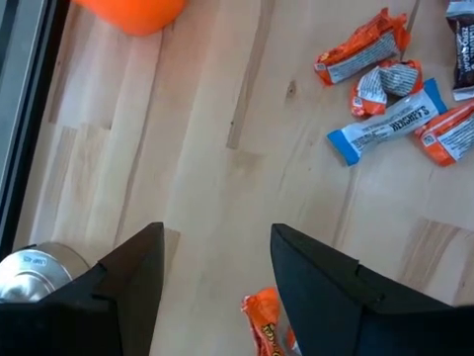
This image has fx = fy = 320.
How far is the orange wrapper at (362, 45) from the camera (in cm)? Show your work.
True size ≈ 3.0 cm
Edge pixels: (354, 34), (375, 62)
Size in pixels = √((375 − 354)² + (62 − 34)²) = 35 px
Distance from the camera = focal length × true size / size in pixels = 320 × 3.0 / 35 = 27.4 cm
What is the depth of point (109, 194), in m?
0.36
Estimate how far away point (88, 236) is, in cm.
36.5
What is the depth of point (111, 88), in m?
0.36
